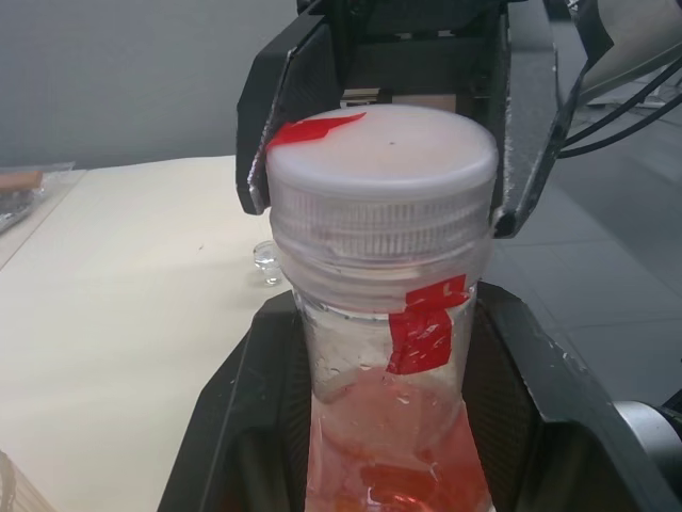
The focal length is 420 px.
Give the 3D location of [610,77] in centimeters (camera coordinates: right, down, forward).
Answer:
(15.7, -10.4, 24.5)

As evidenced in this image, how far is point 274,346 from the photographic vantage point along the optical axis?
0.221 feet

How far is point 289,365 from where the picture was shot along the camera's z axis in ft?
0.212

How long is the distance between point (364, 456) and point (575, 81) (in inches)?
3.15

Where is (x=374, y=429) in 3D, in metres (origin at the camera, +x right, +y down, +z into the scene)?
(0.006, 0.034, 0.081)

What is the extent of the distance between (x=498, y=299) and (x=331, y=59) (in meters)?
0.075

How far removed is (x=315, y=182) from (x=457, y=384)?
0.154ft

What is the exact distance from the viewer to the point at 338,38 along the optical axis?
0.109 meters

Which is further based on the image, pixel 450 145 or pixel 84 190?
pixel 84 190

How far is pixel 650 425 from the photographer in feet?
1.069

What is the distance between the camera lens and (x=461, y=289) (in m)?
0.063

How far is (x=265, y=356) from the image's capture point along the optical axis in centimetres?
6.6

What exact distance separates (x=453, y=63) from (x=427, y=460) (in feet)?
0.316

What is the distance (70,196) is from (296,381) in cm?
56.7

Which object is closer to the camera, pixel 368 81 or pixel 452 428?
pixel 452 428

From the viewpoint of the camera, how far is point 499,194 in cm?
6.3

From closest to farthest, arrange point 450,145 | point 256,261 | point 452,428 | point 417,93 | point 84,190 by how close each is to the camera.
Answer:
point 450,145
point 452,428
point 417,93
point 256,261
point 84,190

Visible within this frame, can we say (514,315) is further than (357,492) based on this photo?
No

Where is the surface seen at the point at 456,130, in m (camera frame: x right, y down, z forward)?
(0.018, -0.019, 0.066)

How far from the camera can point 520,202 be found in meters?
0.061

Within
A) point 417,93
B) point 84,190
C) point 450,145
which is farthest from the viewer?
point 84,190

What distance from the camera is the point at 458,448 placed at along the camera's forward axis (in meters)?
0.088

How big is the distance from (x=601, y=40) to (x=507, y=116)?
223 millimetres
